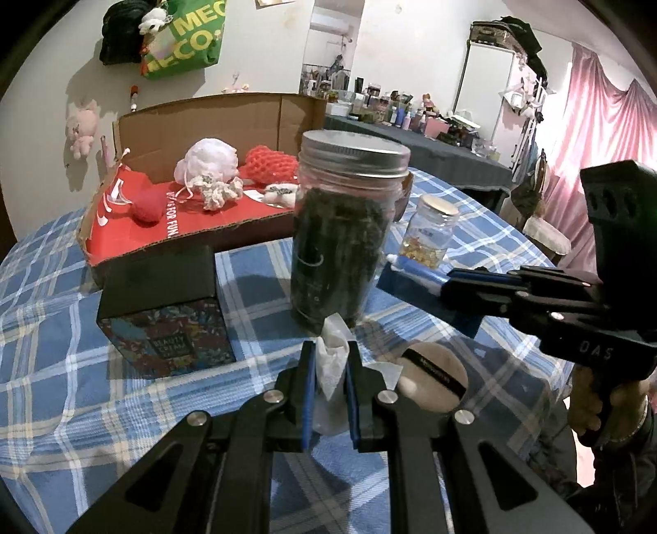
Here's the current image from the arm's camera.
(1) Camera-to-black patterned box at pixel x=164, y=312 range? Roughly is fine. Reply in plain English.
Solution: Along the camera's viewing axis, the black patterned box at pixel x=164, y=312 is 10 centimeters out.
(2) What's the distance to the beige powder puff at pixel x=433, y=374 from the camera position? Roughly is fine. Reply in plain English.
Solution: The camera's distance to the beige powder puff at pixel x=433, y=374 comes out to 15 centimeters.
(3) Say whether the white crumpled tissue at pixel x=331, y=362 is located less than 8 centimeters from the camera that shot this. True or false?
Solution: False
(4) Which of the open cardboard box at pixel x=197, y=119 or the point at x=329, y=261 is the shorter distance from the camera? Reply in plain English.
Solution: From the camera's viewpoint, the closer of the open cardboard box at pixel x=197, y=119 and the point at x=329, y=261 is the point at x=329, y=261.
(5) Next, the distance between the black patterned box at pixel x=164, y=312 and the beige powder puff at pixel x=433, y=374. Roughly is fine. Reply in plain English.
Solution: Straight-line distance, the black patterned box at pixel x=164, y=312 to the beige powder puff at pixel x=433, y=374: 16 centimeters.
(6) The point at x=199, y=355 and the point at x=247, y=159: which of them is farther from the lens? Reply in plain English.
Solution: Comparing the point at x=199, y=355 with the point at x=247, y=159, the object at greater depth is the point at x=247, y=159.
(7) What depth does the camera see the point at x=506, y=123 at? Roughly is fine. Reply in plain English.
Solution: The depth of the point at x=506, y=123 is 123 centimeters.
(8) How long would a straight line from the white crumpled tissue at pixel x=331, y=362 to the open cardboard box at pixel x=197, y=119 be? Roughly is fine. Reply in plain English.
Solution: distance from the white crumpled tissue at pixel x=331, y=362 to the open cardboard box at pixel x=197, y=119 is roughly 41 centimeters
